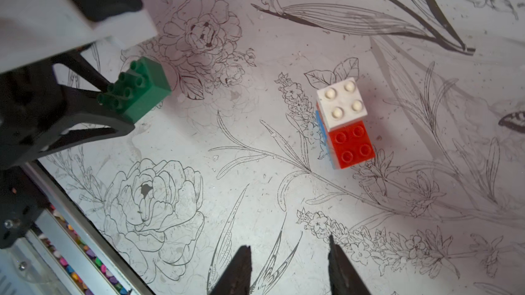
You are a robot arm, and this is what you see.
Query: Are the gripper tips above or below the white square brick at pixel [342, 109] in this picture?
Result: below
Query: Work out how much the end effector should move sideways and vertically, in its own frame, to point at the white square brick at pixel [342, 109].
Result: right by 1.6 inches; up by 1.3 inches
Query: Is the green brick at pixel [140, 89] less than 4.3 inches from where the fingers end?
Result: no
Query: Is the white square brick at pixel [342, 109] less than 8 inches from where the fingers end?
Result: yes
